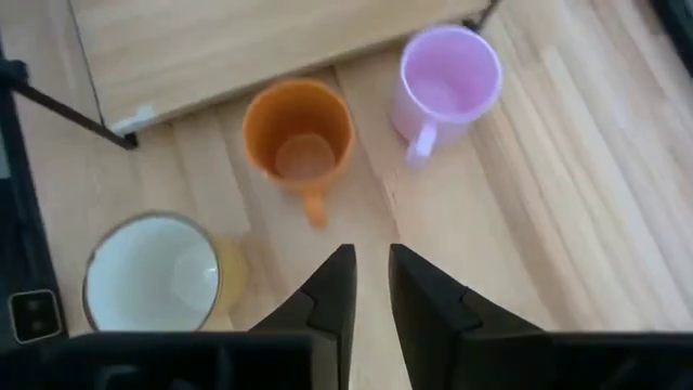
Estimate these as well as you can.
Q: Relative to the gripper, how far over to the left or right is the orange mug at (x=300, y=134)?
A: 56 millimetres left, roughly.
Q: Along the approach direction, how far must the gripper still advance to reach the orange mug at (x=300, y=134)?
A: Approx. 273 millimetres.
